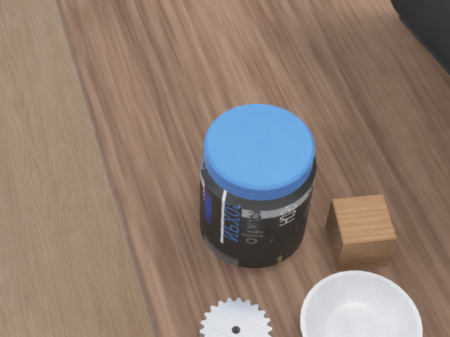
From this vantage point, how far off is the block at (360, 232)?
52.8cm
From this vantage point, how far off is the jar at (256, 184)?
47.7cm
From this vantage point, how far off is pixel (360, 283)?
53.1cm
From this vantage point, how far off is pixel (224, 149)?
49.2cm
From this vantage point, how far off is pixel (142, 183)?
59.3cm
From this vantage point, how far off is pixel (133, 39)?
68.5cm
